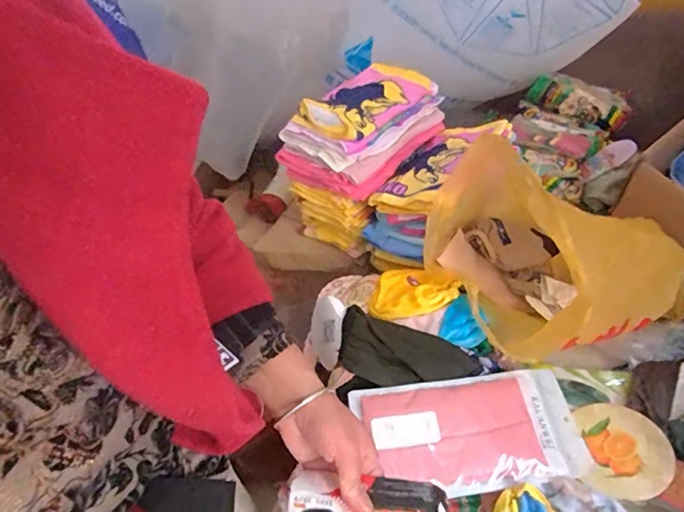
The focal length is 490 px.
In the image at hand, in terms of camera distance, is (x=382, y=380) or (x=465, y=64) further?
(x=465, y=64)

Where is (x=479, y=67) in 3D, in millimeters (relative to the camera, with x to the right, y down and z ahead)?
(327, -447, 1159)

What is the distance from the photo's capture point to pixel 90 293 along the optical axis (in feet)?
0.738

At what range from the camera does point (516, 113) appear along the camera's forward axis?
1.207 metres

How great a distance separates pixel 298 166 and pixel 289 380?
0.562 m

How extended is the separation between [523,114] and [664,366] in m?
0.694

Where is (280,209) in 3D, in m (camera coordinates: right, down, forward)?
(-0.145, -0.112, 1.174)

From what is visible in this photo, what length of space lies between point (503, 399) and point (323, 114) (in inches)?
22.34

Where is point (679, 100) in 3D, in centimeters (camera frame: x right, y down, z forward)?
(81.3, -37.3, 116.9)

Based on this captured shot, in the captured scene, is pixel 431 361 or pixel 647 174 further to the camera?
pixel 647 174

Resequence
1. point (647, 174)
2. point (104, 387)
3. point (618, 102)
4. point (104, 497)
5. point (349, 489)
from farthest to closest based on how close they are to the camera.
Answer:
point (618, 102) → point (647, 174) → point (349, 489) → point (104, 497) → point (104, 387)

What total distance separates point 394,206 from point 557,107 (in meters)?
0.589

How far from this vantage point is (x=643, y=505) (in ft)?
2.050

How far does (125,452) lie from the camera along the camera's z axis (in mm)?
324

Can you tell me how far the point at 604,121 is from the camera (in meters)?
1.114

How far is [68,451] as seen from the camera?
0.838ft

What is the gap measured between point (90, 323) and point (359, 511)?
0.291m

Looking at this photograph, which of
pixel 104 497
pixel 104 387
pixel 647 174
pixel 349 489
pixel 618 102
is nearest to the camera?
pixel 104 387

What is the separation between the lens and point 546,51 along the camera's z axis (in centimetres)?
113.3

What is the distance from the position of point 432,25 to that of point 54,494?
1125 millimetres

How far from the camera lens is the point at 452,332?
2.380 feet

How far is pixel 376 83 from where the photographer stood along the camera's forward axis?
0.998 metres

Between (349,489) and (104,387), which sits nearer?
(104,387)
